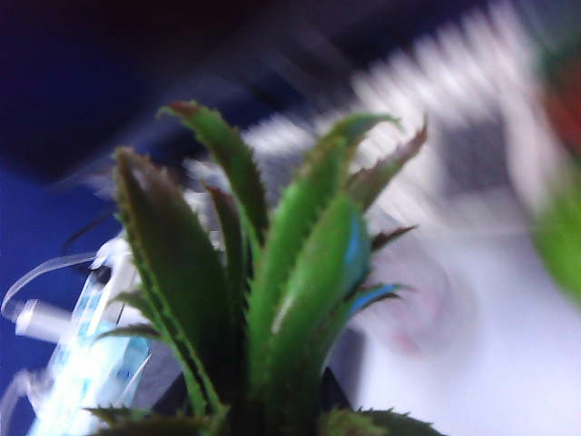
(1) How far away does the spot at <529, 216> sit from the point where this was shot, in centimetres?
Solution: 27.8
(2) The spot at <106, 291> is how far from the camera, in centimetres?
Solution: 62.2
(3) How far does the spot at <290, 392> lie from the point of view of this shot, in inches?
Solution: 3.2
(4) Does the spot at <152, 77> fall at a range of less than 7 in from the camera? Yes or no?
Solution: No.
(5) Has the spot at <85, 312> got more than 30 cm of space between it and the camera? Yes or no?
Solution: Yes.
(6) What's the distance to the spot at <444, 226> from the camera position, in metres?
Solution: 0.308
